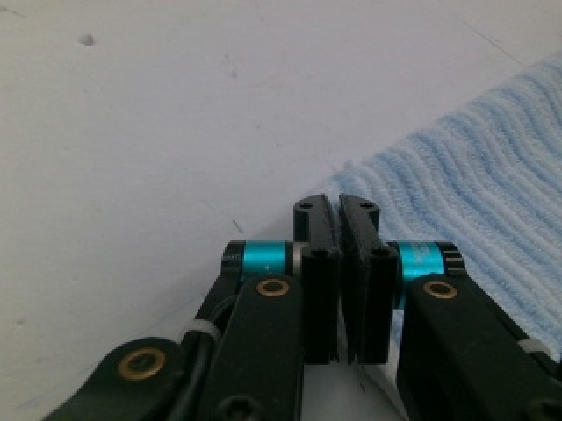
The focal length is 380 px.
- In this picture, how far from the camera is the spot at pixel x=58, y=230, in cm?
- The spot at pixel x=58, y=230 sits about 11.0 cm away.
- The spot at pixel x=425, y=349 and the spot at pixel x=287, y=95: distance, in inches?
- 4.7 in
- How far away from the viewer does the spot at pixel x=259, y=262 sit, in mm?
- 83 mm from the camera.
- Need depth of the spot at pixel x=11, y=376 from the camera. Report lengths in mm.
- About 89 mm from the camera.
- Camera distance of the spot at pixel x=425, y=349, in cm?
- Close to 6.4 cm.
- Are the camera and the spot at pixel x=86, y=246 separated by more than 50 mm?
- Yes
